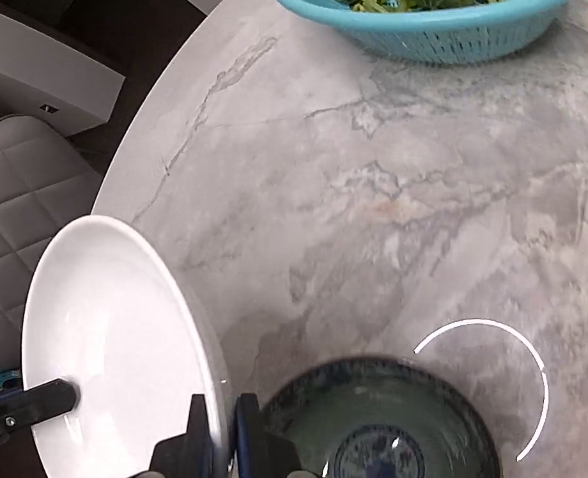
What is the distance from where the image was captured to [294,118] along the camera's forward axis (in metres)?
0.32

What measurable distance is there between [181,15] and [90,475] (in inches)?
94.40

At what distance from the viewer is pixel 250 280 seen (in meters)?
0.29

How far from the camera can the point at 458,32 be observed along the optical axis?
0.638 feet

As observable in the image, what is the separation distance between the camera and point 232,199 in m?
0.33

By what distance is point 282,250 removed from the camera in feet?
0.95

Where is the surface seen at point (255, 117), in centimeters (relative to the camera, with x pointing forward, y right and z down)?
(34.3, -3.1, -11.0)

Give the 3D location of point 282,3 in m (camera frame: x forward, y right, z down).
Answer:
(0.244, 0.000, -0.169)

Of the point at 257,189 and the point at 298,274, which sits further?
the point at 257,189

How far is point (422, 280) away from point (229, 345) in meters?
0.15

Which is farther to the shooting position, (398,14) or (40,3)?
(40,3)

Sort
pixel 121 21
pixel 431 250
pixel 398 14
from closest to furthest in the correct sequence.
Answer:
pixel 398 14 < pixel 431 250 < pixel 121 21

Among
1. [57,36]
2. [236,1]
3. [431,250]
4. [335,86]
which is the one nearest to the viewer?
[431,250]

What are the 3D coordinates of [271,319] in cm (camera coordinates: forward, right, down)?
(27.7, -1.5, 5.8)

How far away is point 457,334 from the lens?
0.21 m

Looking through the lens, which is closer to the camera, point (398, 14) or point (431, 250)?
point (398, 14)

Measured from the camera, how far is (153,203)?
37.9cm

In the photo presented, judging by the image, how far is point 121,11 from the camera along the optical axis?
2.48 meters

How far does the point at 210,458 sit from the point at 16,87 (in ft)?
6.71

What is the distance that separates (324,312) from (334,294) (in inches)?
0.52

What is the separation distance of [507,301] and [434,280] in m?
0.05

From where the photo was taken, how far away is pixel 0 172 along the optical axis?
0.52 meters

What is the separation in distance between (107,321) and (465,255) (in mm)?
204
